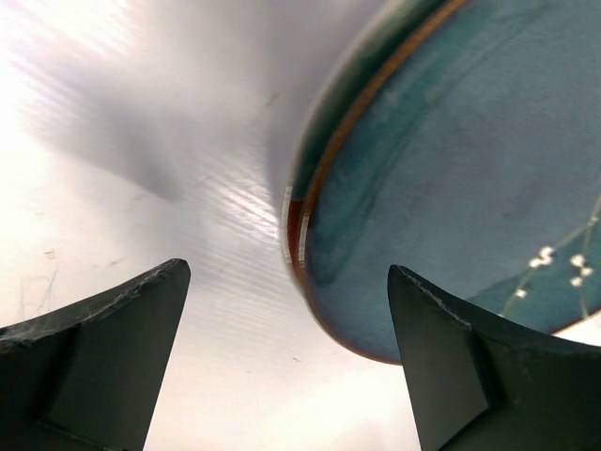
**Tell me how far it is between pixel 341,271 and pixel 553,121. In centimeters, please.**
11 centimeters

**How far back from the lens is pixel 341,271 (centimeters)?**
17 centimeters

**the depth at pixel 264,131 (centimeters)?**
15 centimeters

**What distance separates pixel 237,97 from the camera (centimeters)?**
14 centimeters

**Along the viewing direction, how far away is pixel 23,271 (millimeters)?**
167 millimeters

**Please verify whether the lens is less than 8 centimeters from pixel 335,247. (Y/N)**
N

